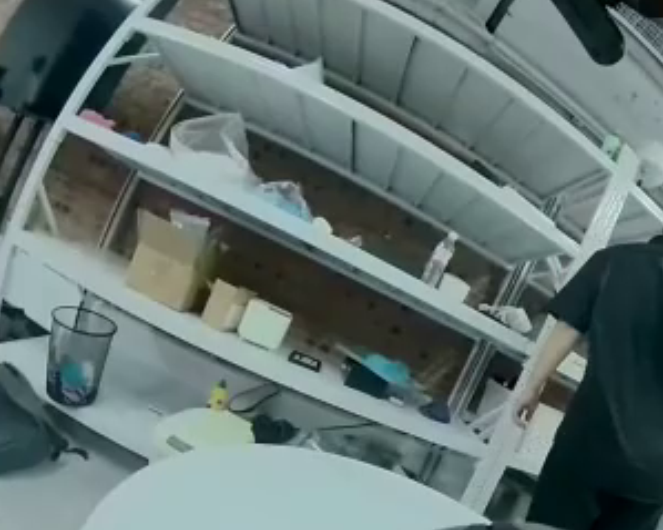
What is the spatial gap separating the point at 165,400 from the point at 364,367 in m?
0.831

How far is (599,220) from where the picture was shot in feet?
3.204

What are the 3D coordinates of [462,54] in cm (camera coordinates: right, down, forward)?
(37.4, -74.1, 105.3)

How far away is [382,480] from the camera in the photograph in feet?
1.279

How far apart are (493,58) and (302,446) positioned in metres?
2.163

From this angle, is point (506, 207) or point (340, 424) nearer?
point (506, 207)

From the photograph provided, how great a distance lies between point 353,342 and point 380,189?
71.6 cm

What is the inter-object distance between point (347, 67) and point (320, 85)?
636 millimetres

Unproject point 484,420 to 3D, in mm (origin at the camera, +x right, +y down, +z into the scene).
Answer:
(541, 575, 1062)

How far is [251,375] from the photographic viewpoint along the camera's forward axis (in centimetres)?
152.9

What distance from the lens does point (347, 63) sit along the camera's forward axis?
5.083ft

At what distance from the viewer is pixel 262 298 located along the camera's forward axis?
161.6 centimetres

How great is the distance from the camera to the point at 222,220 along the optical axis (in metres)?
1.658

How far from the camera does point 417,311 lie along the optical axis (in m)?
1.564

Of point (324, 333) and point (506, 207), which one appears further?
point (324, 333)

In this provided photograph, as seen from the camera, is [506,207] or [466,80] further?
[466,80]

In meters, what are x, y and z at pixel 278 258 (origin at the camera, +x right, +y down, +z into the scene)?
(-0.239, -0.032, 1.626)

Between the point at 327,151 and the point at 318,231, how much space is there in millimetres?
648

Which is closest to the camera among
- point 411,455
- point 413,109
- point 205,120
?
point 205,120

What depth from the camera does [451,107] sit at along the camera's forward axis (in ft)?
4.594

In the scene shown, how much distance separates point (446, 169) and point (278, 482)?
0.963 m

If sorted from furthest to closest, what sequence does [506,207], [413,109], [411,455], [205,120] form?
[413,109], [411,455], [205,120], [506,207]

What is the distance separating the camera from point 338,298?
159.3 cm
